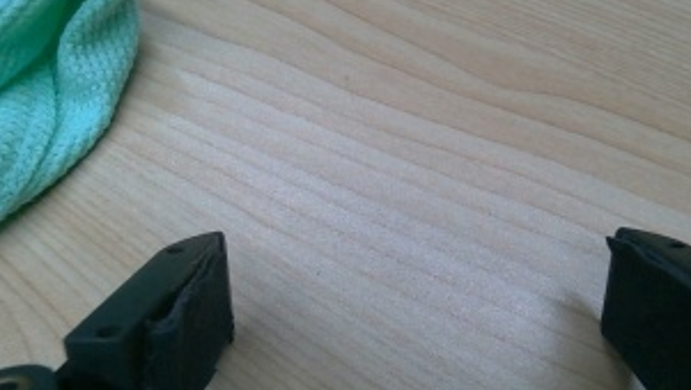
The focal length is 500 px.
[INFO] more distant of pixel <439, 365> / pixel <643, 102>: pixel <643, 102>
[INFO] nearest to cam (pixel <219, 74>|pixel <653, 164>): pixel <653, 164>
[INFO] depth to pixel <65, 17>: 13.7 cm
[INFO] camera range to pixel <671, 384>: 6.8 cm
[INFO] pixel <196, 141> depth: 13.2 cm
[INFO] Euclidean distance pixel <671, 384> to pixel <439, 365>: 4.2 cm
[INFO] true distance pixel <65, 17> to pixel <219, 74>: 4.0 cm
